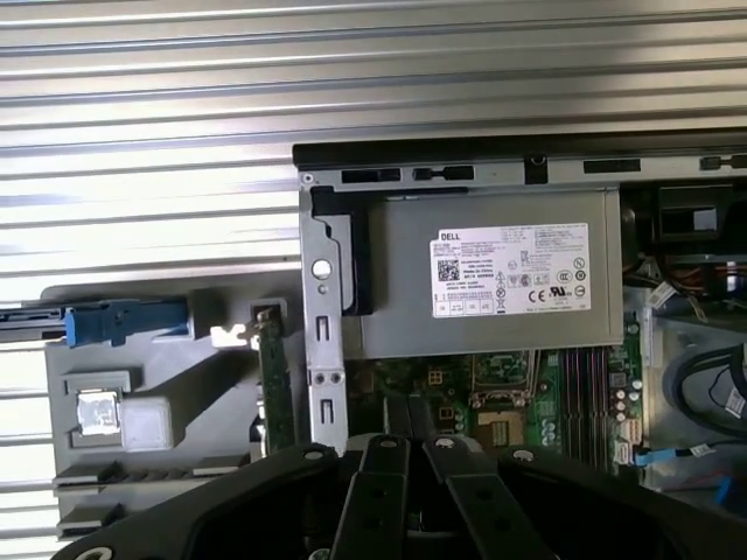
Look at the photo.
Direction check: does moving the grey metal power box at pixel (490, 280) to the ram mean going left or right in the image? Answer: Left
With fingers that open to 200 mm, is the grey metal power box at pixel (490, 280) narrow enough for the gripper to close around it? (yes/no) Answer: Yes
Which direction on screen, down or up, brings the ram to the grey metal power box at pixel (490, 280)? Answer: Up
